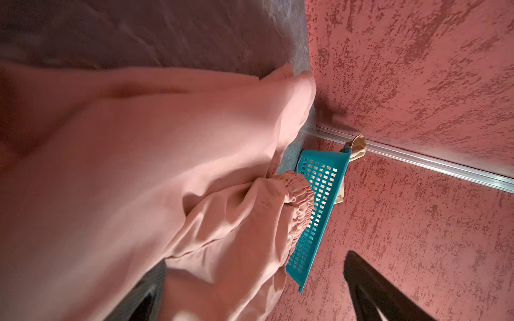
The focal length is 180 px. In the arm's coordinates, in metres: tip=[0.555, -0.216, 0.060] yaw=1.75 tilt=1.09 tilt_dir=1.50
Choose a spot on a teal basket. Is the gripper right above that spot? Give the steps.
Teal basket: pixel (322, 166)
Where the gripper would land: (214, 240)
Error right in the image ≈ 0.316 m
Error up in the image ≈ -0.179 m (measured parallel to the ground, though from here the point appears above the landing spot)
Image right, in the arm's axes = (cos(yaw), sin(yaw)) = (cos(1.75), sin(1.75)) = (-0.178, 0.984)
Image up, in the arm's axes = (-sin(yaw), cos(yaw)) = (-0.984, -0.178)
Move = error right × image right + error up × image up = 0.316 × (-0.178, 0.984) + (-0.179) × (-0.984, -0.178) = (0.120, 0.343) m
New position = tip + move = (0.555, -0.216) + (0.120, 0.343) = (0.675, 0.127) m
Length of the move = √(0.120² + 0.343²) = 0.363 m
Lined up (within 0.02 m)? 0.363 ≥ 0.02, so no
